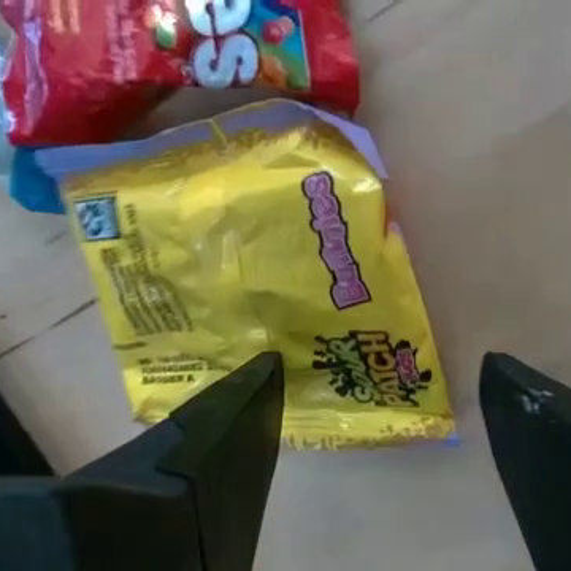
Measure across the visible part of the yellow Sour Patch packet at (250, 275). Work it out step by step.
Physical size ≈ 6.8 cm
Edge pixels: (205, 120), (300, 447)
Apparent size = √((300 − 205)² + (447 − 120)²) = 341 px
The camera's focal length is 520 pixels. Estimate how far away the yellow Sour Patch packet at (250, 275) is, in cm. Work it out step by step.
Depth = focal length × physical size / apparent size = 520 × 6.8 / 341 = 10.4 cm
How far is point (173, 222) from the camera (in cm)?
9.4
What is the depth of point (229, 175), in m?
0.090
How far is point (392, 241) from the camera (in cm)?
8.9
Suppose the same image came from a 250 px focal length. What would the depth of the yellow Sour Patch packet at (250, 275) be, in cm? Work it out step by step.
Depth = focal length × physical size / apparent size = 250 × 6.8 / 341 = 5.0 cm
